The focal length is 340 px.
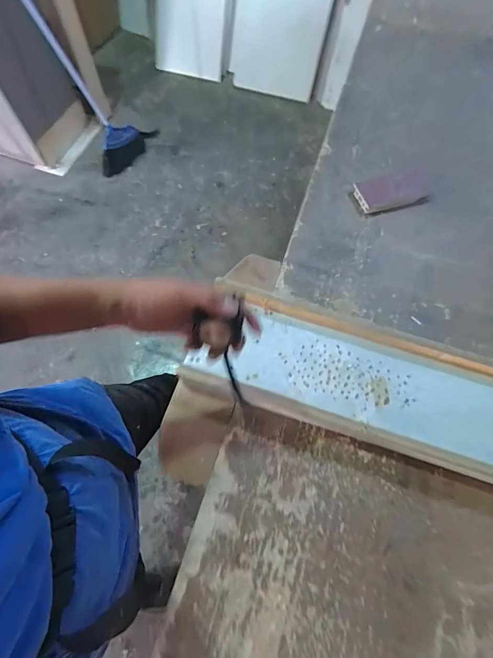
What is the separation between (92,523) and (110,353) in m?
1.097

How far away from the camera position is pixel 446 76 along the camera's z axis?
2.977 ft

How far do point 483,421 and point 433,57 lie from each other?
0.989 metres

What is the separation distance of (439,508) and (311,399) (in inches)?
9.51

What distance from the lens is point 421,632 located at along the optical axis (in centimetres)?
43.7

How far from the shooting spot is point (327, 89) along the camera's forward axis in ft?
6.455

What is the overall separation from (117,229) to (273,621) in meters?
1.647

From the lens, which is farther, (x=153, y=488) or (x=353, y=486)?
(x=153, y=488)

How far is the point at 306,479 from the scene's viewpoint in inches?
20.05

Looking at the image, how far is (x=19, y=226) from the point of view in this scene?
1.679 m

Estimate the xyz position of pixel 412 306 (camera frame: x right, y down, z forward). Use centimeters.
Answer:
(31.1, -4.2, 63.1)

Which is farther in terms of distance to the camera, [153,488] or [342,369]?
[153,488]

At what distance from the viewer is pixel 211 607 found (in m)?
0.440

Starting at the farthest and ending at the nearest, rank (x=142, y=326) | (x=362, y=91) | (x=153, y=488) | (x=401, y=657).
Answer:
(x=153, y=488)
(x=362, y=91)
(x=401, y=657)
(x=142, y=326)

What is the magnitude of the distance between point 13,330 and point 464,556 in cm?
65.2

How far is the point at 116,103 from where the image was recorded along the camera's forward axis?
1974 millimetres

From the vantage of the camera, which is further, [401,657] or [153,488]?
[153,488]

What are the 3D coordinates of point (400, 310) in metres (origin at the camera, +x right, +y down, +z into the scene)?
(0.287, -0.034, 0.628)

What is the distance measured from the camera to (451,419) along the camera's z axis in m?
0.525

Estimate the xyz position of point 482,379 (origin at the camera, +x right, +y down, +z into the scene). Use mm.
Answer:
(383, 82, 544)

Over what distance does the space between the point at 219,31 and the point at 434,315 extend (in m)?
2.421

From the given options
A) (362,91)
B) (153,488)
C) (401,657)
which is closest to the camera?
(401,657)

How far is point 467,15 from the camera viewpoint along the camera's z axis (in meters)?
1.034
